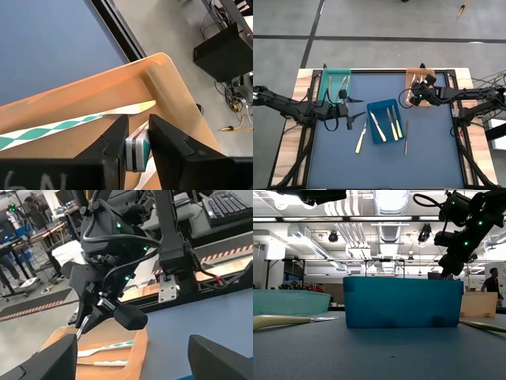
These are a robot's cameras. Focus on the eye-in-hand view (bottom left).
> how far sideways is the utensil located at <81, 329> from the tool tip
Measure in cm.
left by 6.8 centimeters
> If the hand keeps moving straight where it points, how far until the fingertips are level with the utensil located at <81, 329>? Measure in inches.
12.8 inches
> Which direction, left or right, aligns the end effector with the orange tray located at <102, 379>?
left
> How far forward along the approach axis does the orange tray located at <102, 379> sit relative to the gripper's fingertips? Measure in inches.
12.2 inches
